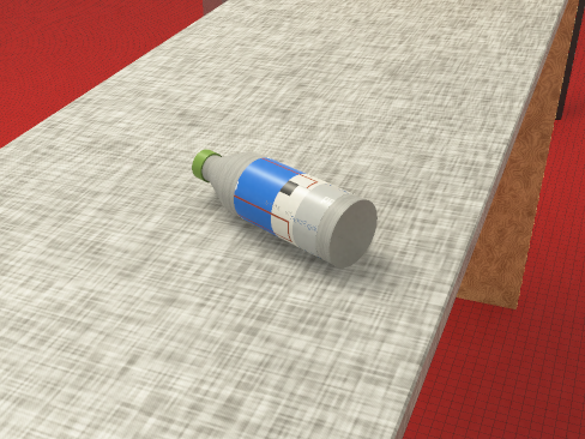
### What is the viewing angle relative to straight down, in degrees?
60

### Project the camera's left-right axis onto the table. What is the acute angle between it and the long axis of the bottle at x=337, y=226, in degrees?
44

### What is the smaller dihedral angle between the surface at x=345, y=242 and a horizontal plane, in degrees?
90

